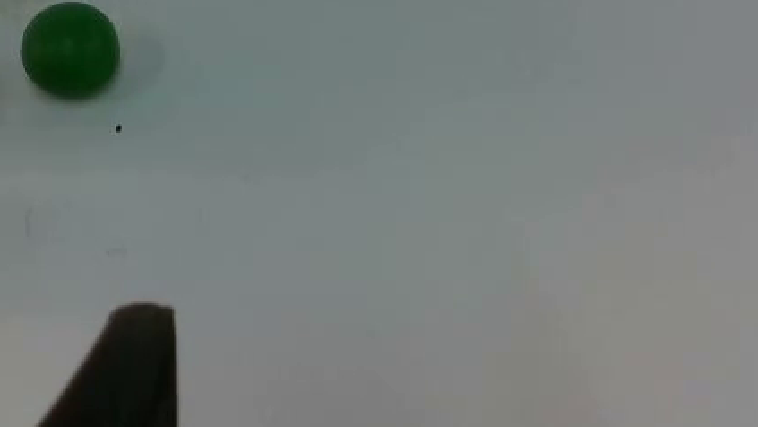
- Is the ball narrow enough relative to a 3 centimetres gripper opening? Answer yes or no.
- no
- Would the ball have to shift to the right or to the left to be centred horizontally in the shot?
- right
